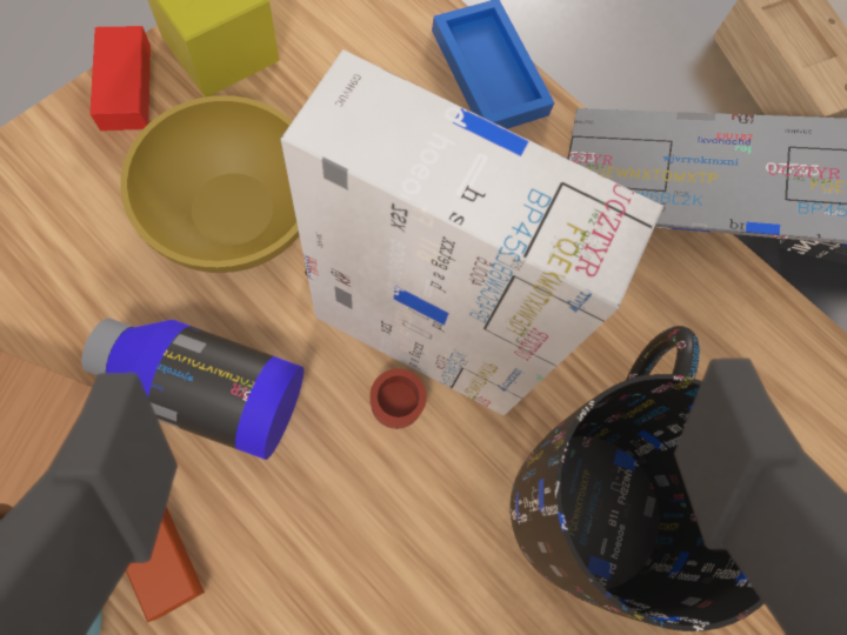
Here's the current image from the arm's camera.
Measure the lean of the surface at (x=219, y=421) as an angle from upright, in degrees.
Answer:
47°
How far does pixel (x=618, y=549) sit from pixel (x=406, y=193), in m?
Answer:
0.25 m
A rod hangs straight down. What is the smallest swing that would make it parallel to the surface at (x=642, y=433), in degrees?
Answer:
4°
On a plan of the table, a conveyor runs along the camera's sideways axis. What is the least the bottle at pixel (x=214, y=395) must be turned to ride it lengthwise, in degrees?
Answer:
19°
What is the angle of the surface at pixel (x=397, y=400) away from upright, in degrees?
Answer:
90°
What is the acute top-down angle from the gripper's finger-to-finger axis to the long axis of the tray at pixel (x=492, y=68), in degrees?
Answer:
69°
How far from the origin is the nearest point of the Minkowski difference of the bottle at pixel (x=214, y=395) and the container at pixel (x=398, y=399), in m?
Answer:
0.04 m
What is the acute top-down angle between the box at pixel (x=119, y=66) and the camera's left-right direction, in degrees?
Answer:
84°
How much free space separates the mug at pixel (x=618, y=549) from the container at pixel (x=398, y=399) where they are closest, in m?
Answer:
0.06 m
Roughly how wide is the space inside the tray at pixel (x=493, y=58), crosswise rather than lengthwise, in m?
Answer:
0.04 m
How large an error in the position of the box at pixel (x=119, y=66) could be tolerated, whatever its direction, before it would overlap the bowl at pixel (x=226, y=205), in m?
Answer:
0.03 m
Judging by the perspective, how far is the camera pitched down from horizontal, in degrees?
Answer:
71°
